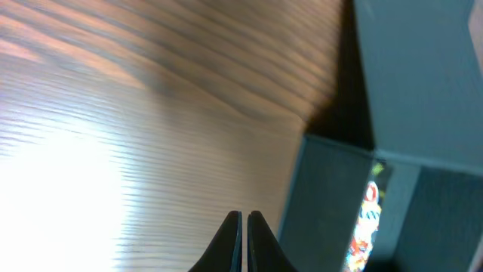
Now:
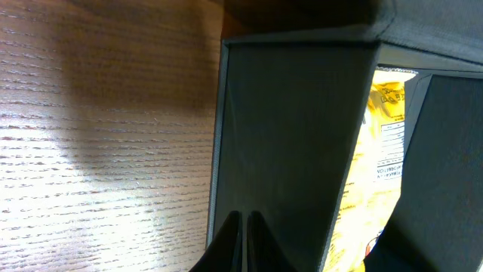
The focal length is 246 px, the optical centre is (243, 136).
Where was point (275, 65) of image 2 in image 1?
[327, 152]
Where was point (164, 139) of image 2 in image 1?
[259, 178]
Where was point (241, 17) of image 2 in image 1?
[308, 121]
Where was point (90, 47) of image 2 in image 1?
[241, 130]
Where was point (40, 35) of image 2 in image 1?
[226, 124]
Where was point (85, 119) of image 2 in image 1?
[229, 162]
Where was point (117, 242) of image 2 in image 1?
hidden
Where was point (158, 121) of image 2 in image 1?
[259, 168]
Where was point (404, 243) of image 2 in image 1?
out of view
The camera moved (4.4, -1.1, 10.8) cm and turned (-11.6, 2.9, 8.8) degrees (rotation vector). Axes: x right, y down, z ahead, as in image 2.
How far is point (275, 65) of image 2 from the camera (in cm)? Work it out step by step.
In image 1: (327, 152)
Lens distortion: small
With the camera's turn undone = (327, 152) rotated by (11.6, -2.9, -8.8) degrees = (312, 90)
Shift in x = 312 - 275 = 37 px
Pixels from centre = 312 - 243 = 69 px
Depth = (focal length * move right - pixels from centre * move ahead) / shift = (246 * 4.4 - 69 * 10.8) / 37 = (1082.4 - 745.2) / 37 = 337.2 / 37 = 9.1 cm
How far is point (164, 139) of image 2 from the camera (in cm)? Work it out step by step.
In image 1: (259, 178)
Lens distortion: small
With the camera's turn undone = (259, 178) rotated by (11.6, -2.9, -8.8) degrees = (249, 126)
Shift in x = 249 - 164 = 85 px
Pixels from centre = 249 - 243 = 6 px
Depth = (focal length * move right - pixels from centre * move ahead) / shift = (246 * 4.4 - 6 * 10.8) / 85 = (1082.4 - 64.8) / 85 = 1017.6 / 85 = 12.0 cm
